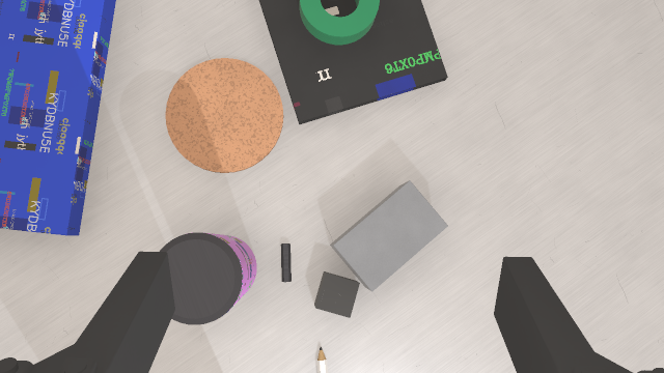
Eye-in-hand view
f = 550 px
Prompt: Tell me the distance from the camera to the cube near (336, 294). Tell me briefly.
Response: Roughly 42.6 cm from the viewpoint.

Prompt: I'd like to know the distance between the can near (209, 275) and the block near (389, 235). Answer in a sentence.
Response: It comes to 15.4 cm.

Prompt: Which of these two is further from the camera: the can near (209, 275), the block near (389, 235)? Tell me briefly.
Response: The block, by depth.

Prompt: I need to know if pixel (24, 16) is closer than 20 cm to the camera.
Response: no

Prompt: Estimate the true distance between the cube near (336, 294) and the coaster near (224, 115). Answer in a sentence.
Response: That's roughly 17.2 cm.

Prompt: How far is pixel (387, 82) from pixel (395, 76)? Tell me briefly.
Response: Approximately 0.9 cm.

